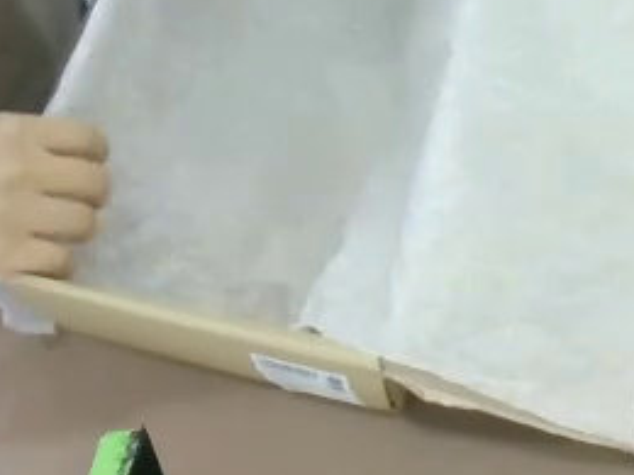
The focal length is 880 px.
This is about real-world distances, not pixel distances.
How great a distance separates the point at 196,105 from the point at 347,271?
20.8 centimetres

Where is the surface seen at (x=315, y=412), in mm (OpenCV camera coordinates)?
(-1, 103, 515)

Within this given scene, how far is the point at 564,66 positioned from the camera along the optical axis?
46.9 cm

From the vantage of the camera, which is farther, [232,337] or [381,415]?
[381,415]

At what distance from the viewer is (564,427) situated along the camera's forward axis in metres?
0.402

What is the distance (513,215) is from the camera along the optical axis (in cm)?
43.3

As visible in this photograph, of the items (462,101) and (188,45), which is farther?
(188,45)

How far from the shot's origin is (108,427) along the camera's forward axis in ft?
1.733

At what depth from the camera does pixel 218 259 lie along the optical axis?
1.812 ft

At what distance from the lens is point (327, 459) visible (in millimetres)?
504

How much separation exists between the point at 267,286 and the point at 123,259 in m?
0.096

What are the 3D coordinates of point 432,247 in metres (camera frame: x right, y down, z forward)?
(0.054, 0.005, 0.410)

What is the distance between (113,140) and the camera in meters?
0.541

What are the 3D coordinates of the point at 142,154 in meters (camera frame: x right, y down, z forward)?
(-0.114, -0.053, 0.568)

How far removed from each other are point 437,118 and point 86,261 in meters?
0.248

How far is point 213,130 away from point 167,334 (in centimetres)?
18.2

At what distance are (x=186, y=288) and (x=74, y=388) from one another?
0.315 feet

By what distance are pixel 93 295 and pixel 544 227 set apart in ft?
0.746

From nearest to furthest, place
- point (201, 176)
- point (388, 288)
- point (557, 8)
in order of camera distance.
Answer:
point (388, 288)
point (557, 8)
point (201, 176)

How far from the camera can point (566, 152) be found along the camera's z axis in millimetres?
457

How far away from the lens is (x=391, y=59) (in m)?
0.580

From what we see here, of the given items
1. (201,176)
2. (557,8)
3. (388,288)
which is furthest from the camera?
(201,176)

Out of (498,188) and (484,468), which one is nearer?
(498,188)
